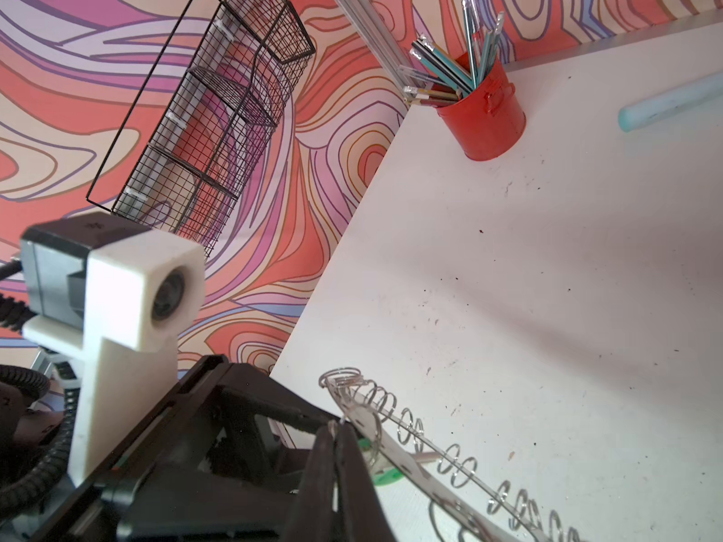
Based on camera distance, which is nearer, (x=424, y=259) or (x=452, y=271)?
(x=452, y=271)

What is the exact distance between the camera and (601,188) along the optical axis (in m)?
0.374

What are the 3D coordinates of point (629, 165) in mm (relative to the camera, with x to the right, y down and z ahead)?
(292, -109, 366)

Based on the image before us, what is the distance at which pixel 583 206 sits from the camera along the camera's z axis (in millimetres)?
379

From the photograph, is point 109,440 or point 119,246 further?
point 109,440

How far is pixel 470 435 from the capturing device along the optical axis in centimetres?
35.8

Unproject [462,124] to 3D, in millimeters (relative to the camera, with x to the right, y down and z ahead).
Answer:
(141, -198, 452)

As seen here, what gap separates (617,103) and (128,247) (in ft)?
1.727

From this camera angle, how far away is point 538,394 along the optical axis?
333mm

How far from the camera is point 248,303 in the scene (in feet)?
2.097

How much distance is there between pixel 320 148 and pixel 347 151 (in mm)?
69

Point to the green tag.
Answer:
(383,477)

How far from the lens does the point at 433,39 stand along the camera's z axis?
60.5cm

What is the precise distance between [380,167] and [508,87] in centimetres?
29.8

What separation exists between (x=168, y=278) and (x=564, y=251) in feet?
1.330

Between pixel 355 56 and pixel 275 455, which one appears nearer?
pixel 275 455

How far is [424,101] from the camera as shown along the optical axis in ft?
1.398

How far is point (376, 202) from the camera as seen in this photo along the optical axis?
0.646m

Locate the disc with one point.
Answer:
[412,457]
